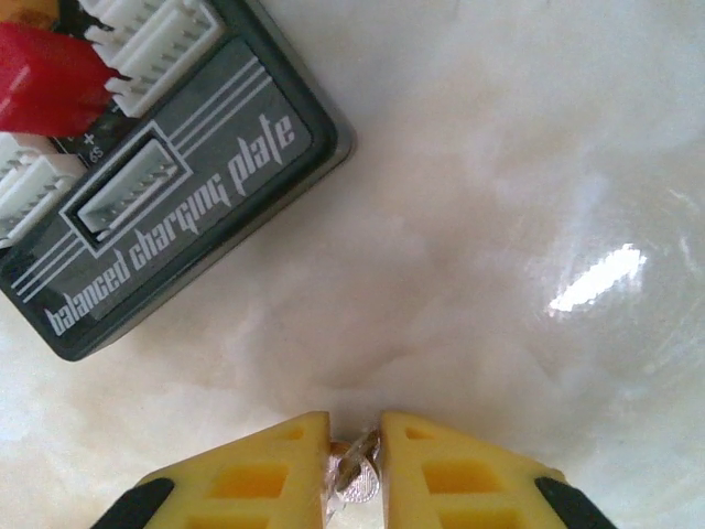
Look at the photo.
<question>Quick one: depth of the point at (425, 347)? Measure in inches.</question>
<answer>3.4 inches.</answer>
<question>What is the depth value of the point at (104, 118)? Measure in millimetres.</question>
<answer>72 millimetres.</answer>
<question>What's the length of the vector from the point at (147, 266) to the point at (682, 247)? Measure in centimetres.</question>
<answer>9.0 centimetres.</answer>
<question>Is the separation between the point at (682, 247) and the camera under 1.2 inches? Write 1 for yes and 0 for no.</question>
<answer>0</answer>
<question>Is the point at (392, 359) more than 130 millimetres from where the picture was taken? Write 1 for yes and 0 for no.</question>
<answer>0</answer>
